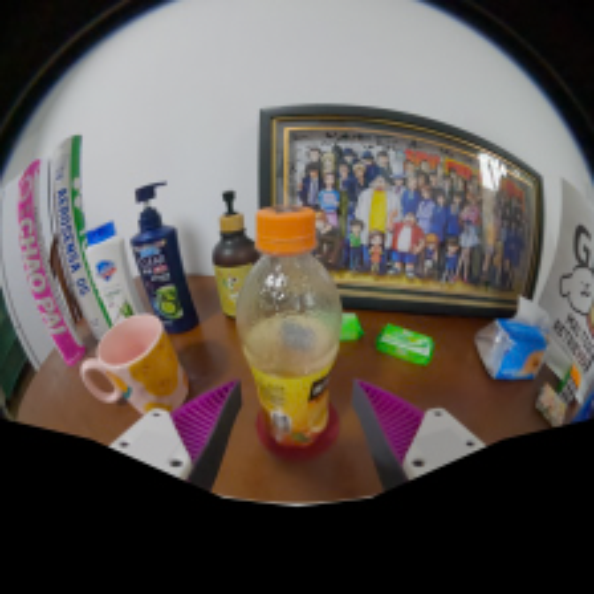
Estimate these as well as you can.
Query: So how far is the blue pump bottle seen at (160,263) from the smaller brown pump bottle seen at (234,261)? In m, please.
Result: 0.113 m
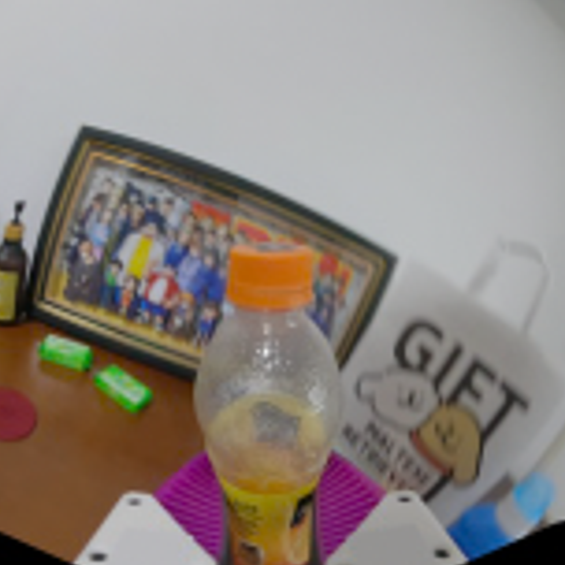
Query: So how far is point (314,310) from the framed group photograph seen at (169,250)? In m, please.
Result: 0.275 m
